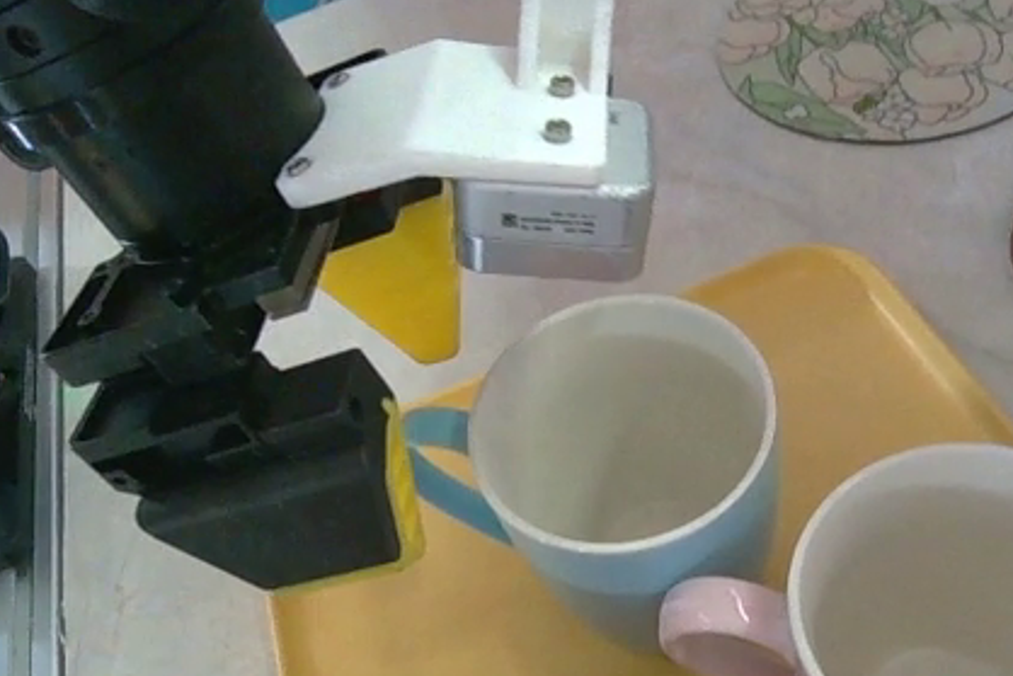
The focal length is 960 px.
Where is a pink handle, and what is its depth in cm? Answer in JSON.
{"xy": [720, 626], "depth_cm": 23.0}
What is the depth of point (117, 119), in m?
0.180
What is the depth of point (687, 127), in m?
0.480
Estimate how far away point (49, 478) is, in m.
0.423
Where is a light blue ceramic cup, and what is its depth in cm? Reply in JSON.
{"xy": [619, 432], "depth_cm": 31.4}
